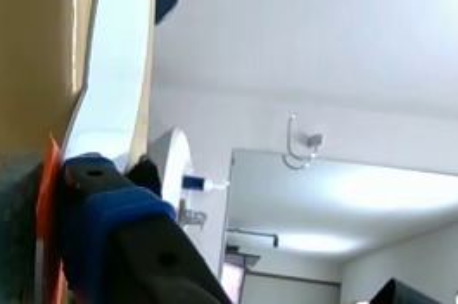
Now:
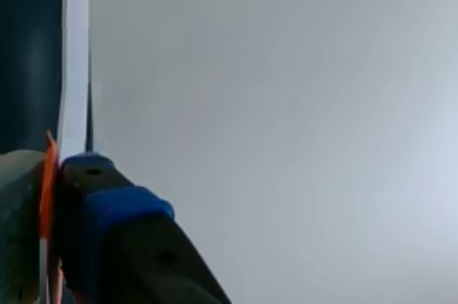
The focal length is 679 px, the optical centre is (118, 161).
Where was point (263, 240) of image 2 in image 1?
[324, 12]
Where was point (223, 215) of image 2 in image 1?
out of view
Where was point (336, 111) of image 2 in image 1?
out of view
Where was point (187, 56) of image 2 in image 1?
out of view
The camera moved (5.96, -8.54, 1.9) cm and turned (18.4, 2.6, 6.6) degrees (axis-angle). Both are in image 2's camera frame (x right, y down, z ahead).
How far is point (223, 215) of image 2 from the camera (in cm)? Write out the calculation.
In image 1: out of view, so can't triangulate
Depth ≈ 190.0 cm
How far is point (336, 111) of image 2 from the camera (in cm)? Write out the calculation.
In image 1: out of view, so can't triangulate
Depth ≈ 152.9 cm
